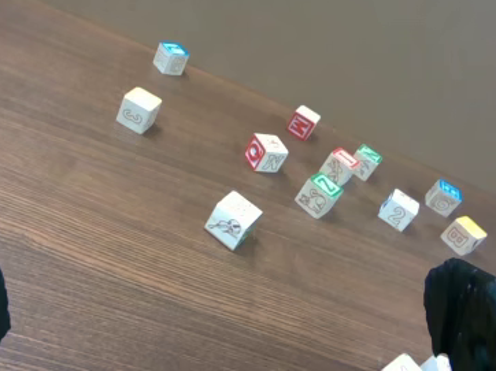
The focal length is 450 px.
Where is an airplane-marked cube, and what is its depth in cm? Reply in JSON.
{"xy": [230, 225], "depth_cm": 35.2}
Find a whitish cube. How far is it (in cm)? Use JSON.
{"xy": [319, 193], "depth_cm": 43.7}
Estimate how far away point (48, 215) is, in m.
0.310
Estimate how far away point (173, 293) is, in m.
0.300
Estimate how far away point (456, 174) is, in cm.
68.2
